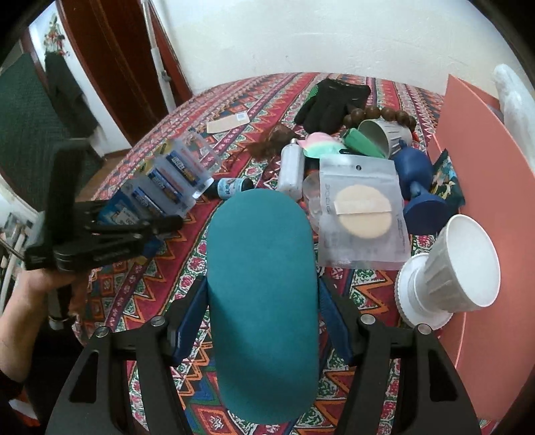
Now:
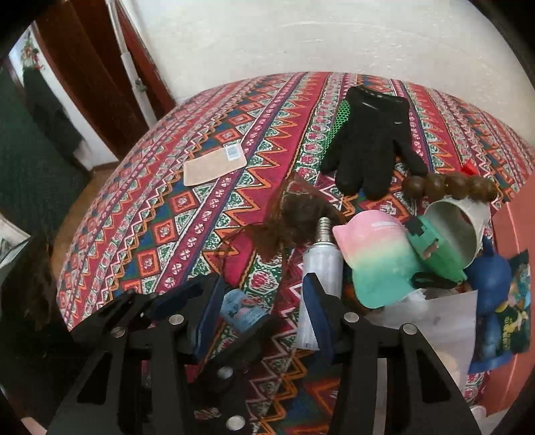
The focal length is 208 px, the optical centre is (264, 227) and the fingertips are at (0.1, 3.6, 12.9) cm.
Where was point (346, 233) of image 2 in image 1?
[304, 140]
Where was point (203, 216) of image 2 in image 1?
[219, 147]
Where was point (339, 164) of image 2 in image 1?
[306, 117]
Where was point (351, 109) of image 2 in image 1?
[318, 89]
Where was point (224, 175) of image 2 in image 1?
[234, 128]
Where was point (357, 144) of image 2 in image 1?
[318, 107]
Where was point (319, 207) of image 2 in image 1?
[291, 135]
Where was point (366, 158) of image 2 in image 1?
[323, 113]
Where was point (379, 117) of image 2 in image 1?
[336, 93]
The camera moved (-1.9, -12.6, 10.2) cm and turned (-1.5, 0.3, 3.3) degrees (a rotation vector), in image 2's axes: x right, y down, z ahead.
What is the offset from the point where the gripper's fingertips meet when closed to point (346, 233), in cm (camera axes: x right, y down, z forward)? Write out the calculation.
In image 1: (304, 140)
Lens distortion: too large to triangulate
Depth by eye ≈ 14.2 cm
Right of the camera ≈ 6.0 cm
Down from the camera ≈ 0.4 cm
From the fingertips = (right, down, depth) − fingertips = (6.0, 0.4, 14.2) − (0.1, 3.6, 12.9) = (5.9, -3.2, 1.3) cm
Between the fingers? no
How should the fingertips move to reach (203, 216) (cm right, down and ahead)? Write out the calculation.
In image 1: (219, 147)
Lens distortion: too large to triangulate
Depth by eye ≈ 21.3 cm
Right of the camera ≈ -6.5 cm
Down from the camera ≈ -1.2 cm
From the fingertips = (right, down, depth) − fingertips = (-6.5, -1.2, 21.3) − (0.1, 3.6, 12.9) = (-6.6, -4.8, 8.4) cm
Between the fingers? no
